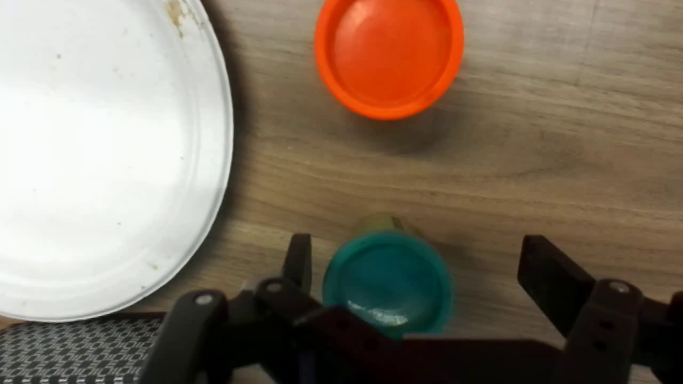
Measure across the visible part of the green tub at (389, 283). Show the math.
Physical span ≈ 4.9 cm
Edges: (337, 250), (452, 305)
Apparent span = √((452 − 337)² + (305 − 250)²) = 127 px
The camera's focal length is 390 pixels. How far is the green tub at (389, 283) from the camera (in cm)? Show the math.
Distance from the camera = focal length × physical span ÷ apparent span = 390 × 4.9 ÷ 127 = 15.0 cm
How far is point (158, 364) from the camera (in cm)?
8.5
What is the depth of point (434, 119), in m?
0.189
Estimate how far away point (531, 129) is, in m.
0.185
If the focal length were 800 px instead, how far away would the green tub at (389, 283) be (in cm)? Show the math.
Distance from the camera = focal length × physical span ÷ apparent span = 800 × 4.9 ÷ 127 = 30.9 cm
